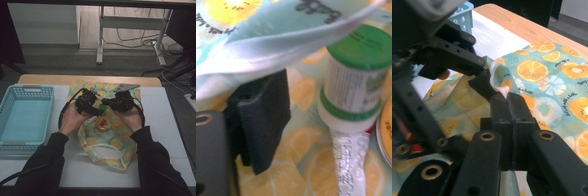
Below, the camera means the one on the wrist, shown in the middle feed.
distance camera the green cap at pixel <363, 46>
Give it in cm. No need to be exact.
11 cm.

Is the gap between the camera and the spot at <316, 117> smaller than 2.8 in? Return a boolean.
False

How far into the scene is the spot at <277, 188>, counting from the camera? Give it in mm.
149 mm.

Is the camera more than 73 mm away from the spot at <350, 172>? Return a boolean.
True

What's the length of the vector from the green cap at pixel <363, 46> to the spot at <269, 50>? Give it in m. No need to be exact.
0.06 m.

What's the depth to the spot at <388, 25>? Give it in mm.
178 mm.

